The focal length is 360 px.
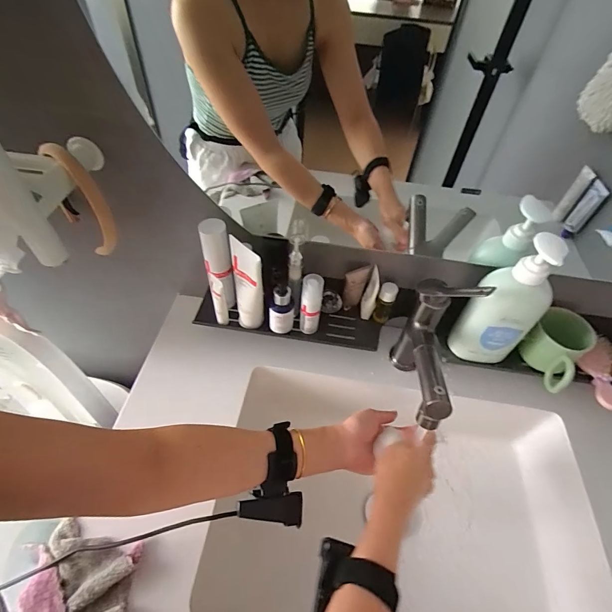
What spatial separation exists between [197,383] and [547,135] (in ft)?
5.24

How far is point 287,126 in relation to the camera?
3.347 feet

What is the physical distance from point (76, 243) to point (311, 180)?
1.463ft

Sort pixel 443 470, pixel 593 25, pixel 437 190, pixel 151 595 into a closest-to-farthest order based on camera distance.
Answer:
pixel 151 595
pixel 443 470
pixel 437 190
pixel 593 25

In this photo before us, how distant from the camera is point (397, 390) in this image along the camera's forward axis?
60.8 centimetres

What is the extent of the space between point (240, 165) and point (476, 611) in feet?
3.34

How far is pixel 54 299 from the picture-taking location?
0.74 metres

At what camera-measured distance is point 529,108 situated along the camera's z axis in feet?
4.55

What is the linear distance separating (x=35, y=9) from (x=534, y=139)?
5.479 ft

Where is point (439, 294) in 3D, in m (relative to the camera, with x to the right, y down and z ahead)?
(0.177, -0.015, 0.483)

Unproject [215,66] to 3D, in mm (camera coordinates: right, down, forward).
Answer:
(-180, -479, 728)

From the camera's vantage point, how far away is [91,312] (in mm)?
763

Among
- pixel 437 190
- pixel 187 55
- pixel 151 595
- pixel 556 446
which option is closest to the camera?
pixel 151 595

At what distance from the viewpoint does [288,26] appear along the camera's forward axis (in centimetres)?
75.5

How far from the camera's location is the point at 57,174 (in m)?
0.44

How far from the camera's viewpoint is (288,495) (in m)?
0.42

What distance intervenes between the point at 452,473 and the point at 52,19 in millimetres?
820

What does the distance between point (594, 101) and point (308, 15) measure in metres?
0.63

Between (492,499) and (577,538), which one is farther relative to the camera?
(492,499)

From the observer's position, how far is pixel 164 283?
0.68m

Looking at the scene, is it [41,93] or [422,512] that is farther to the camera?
[422,512]

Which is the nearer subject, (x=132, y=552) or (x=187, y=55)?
(x=132, y=552)

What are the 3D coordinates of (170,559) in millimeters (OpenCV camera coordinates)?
(-162, 304, 436)
